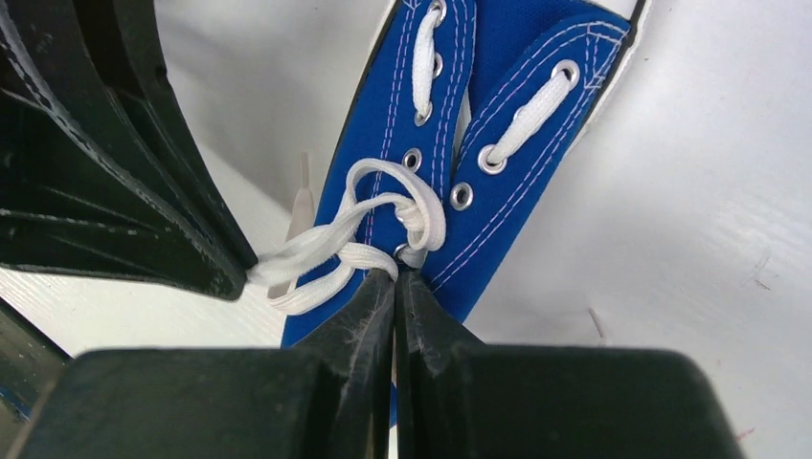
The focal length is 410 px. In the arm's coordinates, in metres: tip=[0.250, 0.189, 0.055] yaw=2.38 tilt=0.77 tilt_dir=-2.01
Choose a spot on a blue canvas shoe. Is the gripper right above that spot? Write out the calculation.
Blue canvas shoe: at (430, 198)
Where the gripper would land: (426, 253)
Error right in the image ≈ 0.015 m
Error up in the image ≈ 0.029 m
Image right, in the arm's axes = (cos(yaw), sin(yaw)) = (cos(2.38), sin(2.38)) = (-0.724, 0.690)
Image up, in the arm's axes = (-sin(yaw), cos(yaw)) = (-0.690, -0.724)
Move = error right × image right + error up × image up = 0.015 × (-0.724, 0.690) + 0.029 × (-0.690, -0.724) = (-0.031, -0.011) m
New position = tip + move = (0.250, 0.189) + (-0.031, -0.011) = (0.219, 0.178) m
Length of the move = √((-0.031)² + (-0.011)²) = 0.033 m
Lined up (within 0.02 m)? 0.033 ≥ 0.02, so no
